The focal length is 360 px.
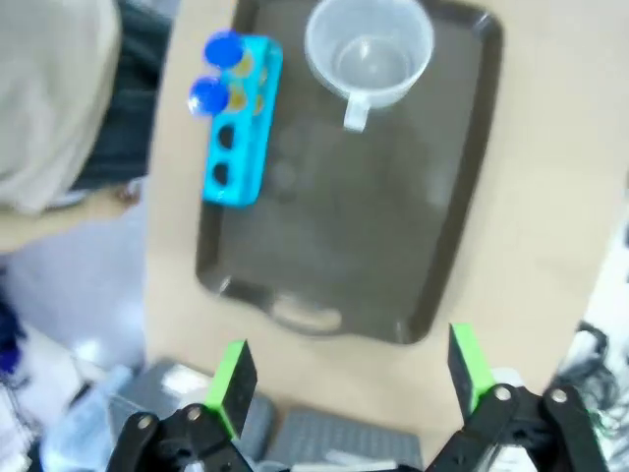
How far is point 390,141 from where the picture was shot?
14.26 inches

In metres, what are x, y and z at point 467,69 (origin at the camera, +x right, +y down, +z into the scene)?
(0.159, -0.183, 0.327)

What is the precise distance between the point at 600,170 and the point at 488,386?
15.43 inches

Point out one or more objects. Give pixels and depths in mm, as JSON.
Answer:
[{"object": "rack", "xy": [242, 122], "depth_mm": 324}, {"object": "tray", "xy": [325, 225], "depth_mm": 399}]

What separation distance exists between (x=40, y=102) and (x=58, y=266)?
1.861 meters

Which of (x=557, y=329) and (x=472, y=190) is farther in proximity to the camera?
(x=557, y=329)

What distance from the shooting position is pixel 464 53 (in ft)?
1.057

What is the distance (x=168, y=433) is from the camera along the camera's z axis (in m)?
0.092

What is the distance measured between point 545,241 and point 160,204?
0.480m

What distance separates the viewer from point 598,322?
0.499m

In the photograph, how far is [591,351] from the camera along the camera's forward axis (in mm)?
517

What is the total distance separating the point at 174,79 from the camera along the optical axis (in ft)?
1.256

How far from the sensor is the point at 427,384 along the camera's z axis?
0.437 meters

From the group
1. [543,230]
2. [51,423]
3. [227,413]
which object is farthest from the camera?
[51,423]

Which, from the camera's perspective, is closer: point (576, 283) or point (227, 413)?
point (227, 413)

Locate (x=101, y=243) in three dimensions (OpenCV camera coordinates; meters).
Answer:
(-1.081, 0.009, 1.564)

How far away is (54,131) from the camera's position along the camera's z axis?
31.6cm

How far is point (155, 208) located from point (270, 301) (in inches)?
7.60
